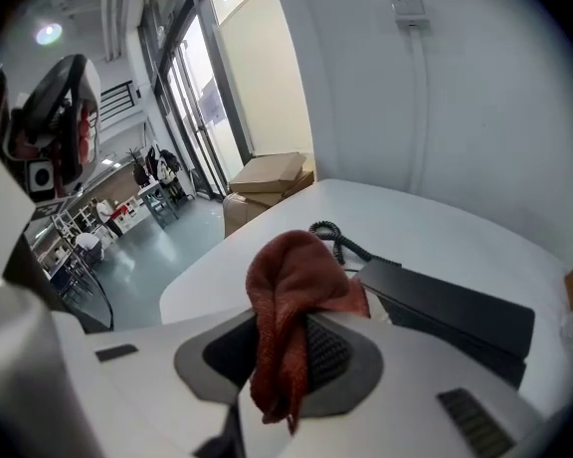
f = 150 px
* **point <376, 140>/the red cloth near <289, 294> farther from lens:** Point <376, 140>.
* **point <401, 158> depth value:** 0.370 meters.
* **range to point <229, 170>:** 1.699 meters.
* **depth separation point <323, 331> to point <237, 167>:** 1.488 meters.
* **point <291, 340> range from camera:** 0.085 meters.
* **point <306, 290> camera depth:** 0.095 meters.
